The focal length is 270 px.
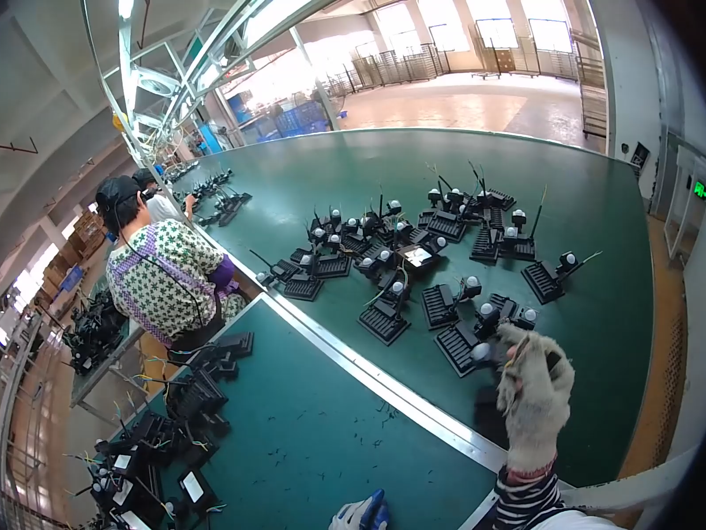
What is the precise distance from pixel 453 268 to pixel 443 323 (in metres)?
0.18

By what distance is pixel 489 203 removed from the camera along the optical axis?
743mm

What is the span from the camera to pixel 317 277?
758mm

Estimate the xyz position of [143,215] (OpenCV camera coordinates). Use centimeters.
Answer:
(-69.0, -17.2, 69.6)

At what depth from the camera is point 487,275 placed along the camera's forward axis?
2.010ft

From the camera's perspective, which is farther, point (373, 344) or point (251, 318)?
point (251, 318)

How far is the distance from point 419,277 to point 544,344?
1.605 feet

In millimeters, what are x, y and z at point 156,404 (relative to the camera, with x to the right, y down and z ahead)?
(-505, 369, 502)

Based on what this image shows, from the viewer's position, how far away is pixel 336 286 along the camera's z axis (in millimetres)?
744

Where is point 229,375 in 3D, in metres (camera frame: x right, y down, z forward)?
(-0.304, 0.280, 0.590)

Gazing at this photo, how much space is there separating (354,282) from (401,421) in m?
0.39

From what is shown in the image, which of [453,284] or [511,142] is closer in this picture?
[453,284]

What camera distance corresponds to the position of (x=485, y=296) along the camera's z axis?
22.12 inches

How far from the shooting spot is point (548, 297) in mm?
486

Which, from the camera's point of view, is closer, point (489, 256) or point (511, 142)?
point (489, 256)

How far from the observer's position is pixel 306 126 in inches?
183.02

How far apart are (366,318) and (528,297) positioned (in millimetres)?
385

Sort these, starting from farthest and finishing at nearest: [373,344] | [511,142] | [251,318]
[511,142] > [251,318] > [373,344]

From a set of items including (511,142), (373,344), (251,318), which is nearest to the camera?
(373,344)

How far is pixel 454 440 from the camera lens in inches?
14.26

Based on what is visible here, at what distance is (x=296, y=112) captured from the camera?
423.5 cm

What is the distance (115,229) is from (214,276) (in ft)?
1.31

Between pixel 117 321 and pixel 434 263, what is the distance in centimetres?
142.7
